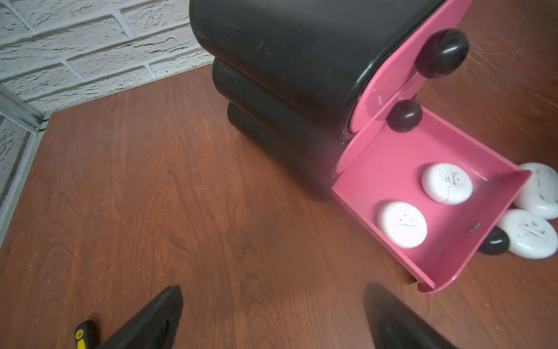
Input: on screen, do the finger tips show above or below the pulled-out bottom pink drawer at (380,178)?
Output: below
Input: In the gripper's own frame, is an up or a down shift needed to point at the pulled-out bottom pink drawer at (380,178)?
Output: down
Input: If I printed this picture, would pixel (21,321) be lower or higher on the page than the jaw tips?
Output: lower
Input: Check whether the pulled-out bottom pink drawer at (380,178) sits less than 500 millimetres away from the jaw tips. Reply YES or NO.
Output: YES
